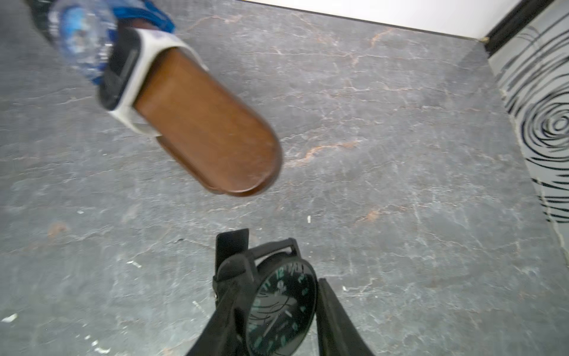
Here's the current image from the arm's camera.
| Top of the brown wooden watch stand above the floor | 0.158 meters. |
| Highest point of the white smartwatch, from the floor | 0.168 meters. |
